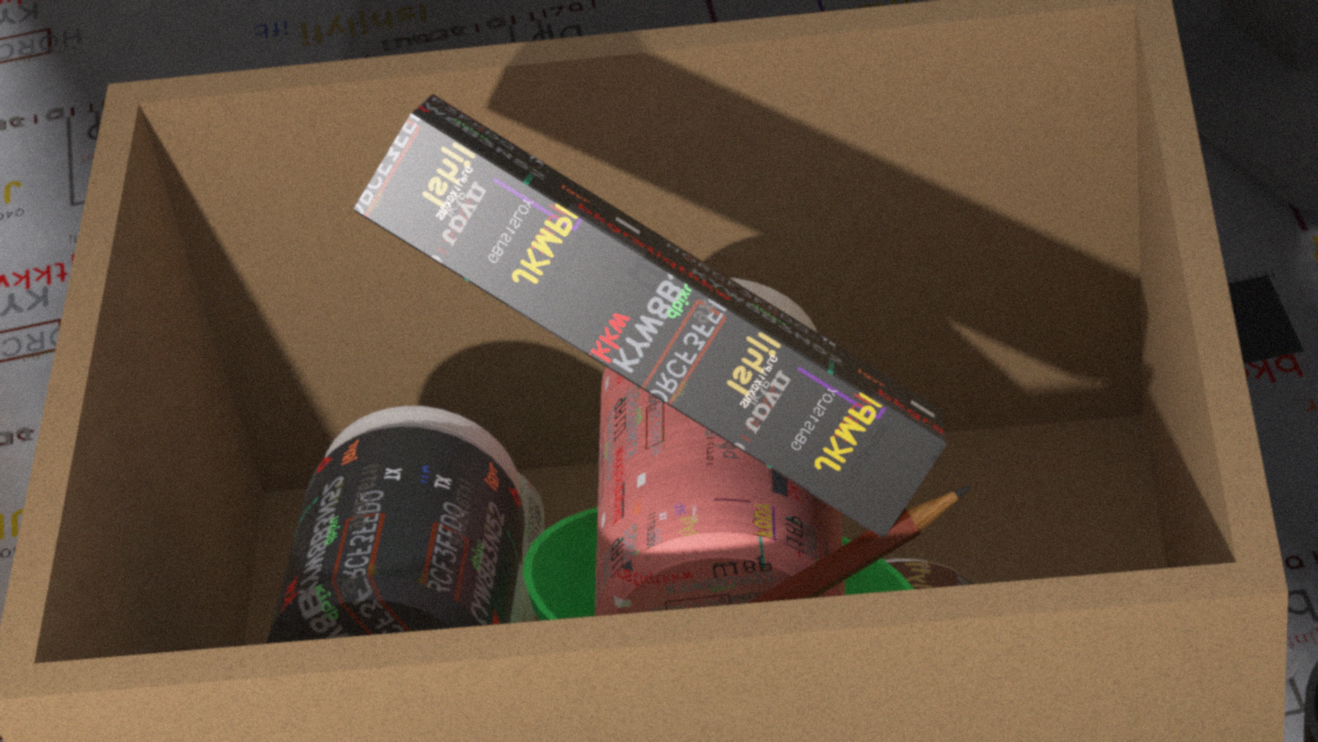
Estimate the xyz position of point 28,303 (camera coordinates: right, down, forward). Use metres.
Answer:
(-0.292, -0.031, 1.406)

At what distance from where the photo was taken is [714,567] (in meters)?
1.02

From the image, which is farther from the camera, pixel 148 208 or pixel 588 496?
pixel 588 496

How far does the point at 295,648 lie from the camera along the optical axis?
0.94 metres

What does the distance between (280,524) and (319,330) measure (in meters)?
0.10

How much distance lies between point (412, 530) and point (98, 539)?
10.7cm

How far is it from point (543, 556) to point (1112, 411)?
0.939 feet

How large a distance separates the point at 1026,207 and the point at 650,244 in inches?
8.92

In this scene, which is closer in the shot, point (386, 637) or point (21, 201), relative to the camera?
point (386, 637)

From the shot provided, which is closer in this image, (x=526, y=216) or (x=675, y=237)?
(x=526, y=216)

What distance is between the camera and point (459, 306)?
1.22m

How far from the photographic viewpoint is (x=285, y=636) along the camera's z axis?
3.420ft

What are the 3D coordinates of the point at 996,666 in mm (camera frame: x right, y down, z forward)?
(103, 90, 931)

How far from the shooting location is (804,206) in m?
1.18

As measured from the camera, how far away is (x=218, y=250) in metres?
1.20

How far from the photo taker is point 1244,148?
4.467 ft

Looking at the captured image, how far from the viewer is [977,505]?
124.0cm
